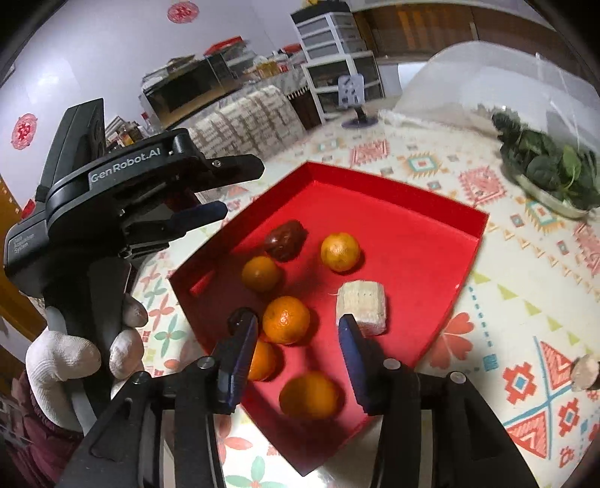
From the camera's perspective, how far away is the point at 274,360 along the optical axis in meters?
0.15

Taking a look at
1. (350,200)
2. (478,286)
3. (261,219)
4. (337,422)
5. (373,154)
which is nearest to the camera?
(337,422)

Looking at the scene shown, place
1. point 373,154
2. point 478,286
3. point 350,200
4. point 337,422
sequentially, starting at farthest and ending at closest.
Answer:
point 373,154 → point 350,200 → point 478,286 → point 337,422

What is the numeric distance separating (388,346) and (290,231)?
14.0 cm

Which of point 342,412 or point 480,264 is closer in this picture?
point 342,412

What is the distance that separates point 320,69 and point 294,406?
1624 millimetres

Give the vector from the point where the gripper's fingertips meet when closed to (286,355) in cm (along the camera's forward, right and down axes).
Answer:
(3.9, -0.9, 3.8)

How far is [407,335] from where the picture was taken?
0.480 ft

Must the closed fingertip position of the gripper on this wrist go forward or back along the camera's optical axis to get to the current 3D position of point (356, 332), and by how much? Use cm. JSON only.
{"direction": "back", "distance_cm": 3.0}

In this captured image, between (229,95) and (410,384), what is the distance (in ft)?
4.62

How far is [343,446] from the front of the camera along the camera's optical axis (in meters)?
0.09

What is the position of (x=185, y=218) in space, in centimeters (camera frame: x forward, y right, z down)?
(17.7, -9.4, -3.4)

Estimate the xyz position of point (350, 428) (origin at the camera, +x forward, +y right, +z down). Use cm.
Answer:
(11.8, 3.6, 11.1)

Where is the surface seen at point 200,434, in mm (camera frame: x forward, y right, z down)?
(44, -26, 47)

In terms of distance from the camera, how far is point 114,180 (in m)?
0.07

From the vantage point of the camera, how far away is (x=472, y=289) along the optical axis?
0.15 meters

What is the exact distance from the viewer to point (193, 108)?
94.0 centimetres

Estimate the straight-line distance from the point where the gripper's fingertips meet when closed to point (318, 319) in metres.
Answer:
0.05

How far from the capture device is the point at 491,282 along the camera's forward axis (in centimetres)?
14.2

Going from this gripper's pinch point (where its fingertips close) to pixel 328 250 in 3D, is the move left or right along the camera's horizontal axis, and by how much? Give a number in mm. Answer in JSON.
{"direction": "right", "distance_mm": 25}

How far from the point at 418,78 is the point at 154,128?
1.42 m

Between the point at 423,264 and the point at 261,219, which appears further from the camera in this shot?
the point at 261,219

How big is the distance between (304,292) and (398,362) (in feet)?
0.42

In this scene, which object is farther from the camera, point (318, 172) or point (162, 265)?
point (162, 265)

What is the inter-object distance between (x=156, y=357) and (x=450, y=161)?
456 mm

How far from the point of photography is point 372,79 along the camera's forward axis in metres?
1.06

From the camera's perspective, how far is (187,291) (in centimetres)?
24.5
